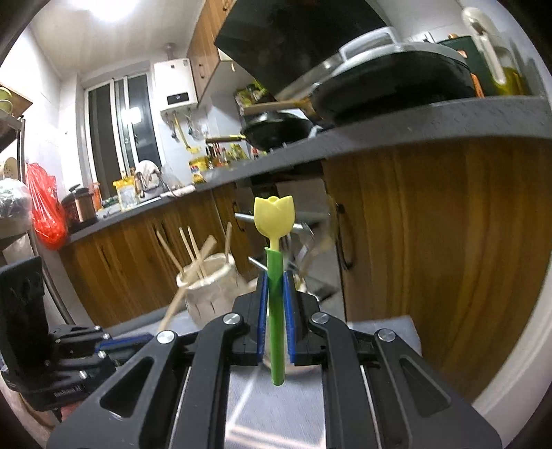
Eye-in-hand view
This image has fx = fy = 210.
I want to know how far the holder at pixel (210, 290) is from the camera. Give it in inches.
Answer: 9.0in
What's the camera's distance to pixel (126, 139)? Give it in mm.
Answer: 1539mm
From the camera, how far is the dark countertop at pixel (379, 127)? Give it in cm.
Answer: 24.6cm
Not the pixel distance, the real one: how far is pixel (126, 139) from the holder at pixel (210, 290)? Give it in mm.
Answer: 2075mm
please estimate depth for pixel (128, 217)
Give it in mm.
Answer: 1091mm
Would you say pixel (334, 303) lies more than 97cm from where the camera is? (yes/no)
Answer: no
